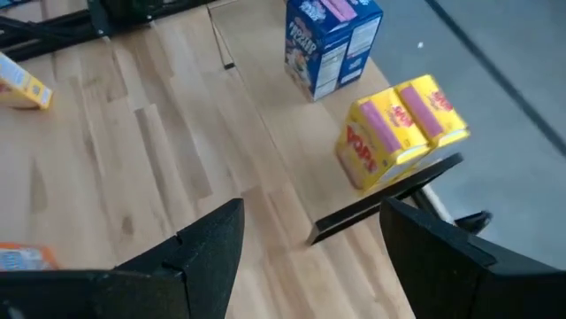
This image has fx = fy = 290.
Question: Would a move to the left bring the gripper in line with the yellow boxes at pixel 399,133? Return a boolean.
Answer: False

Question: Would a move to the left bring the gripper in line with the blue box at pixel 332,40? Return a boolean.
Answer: False

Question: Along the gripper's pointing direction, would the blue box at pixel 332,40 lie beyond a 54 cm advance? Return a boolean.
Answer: False

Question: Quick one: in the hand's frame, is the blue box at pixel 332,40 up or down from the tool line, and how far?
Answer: You'd move 6.8 cm up.

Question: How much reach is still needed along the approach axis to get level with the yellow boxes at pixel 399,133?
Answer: Estimated 15.5 cm.

